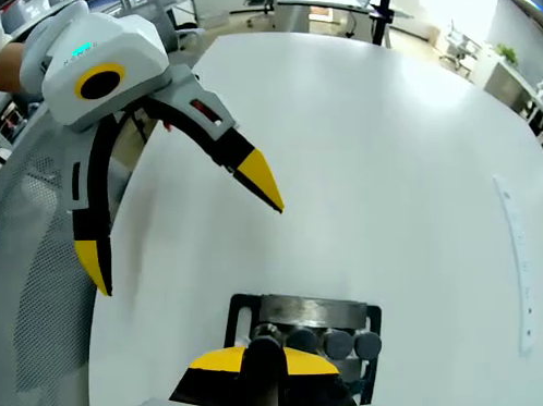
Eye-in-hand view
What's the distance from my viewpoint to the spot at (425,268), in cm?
20.3
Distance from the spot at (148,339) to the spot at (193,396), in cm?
16.8
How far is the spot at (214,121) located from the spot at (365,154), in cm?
20.4
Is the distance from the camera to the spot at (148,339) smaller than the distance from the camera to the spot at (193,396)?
No.
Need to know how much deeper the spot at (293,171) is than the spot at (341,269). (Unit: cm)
5.6
